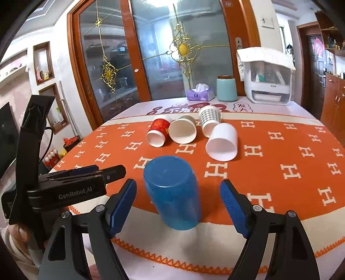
**Question:** distance from camera to the blue plastic cup located at x=172, y=191? No need to be exact.
**Answer:** The camera sees the blue plastic cup located at x=172, y=191 at a depth of 13 centimeters.

**Question:** width of the blue plastic cup located at x=172, y=191? No need to be exact.
**Answer:** Side to side, the width of the blue plastic cup located at x=172, y=191 is about 6 centimeters.

